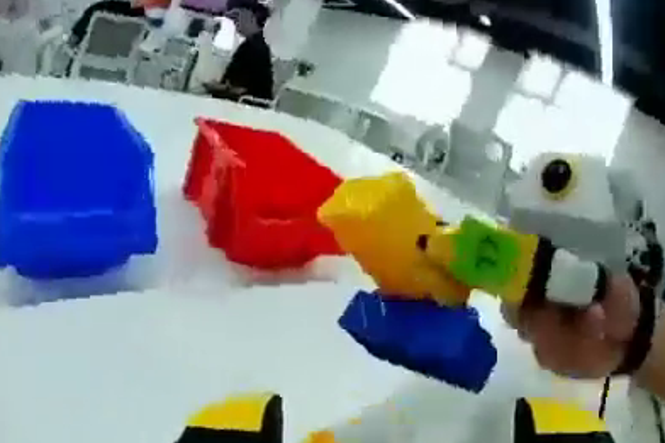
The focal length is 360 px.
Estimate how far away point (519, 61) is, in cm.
435.5
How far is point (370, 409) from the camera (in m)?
0.197
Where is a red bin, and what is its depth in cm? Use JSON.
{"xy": [272, 224], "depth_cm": 26.0}
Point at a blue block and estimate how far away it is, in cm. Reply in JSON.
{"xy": [438, 342], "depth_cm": 12.1}
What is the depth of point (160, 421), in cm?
12.4
